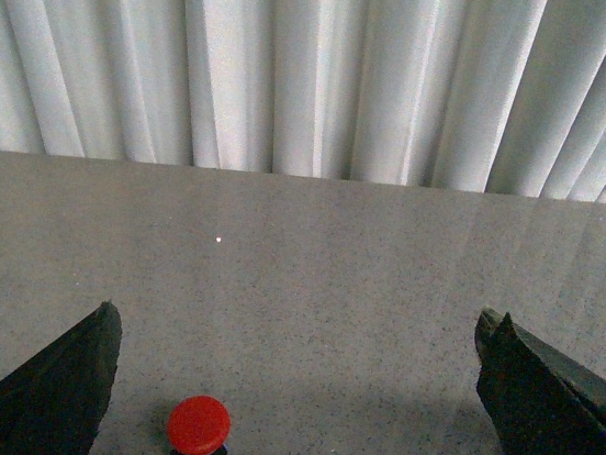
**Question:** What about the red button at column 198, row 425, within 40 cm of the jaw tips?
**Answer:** yes

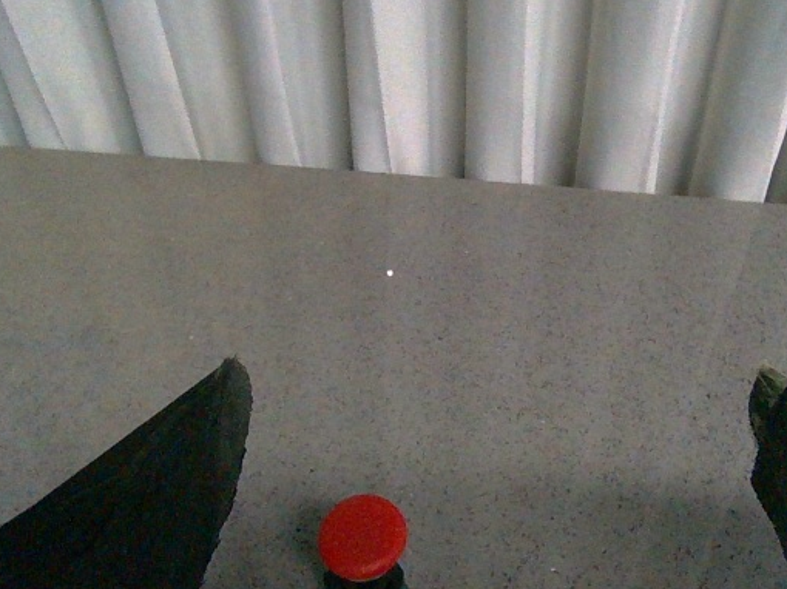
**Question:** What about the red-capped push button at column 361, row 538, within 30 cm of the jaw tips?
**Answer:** yes

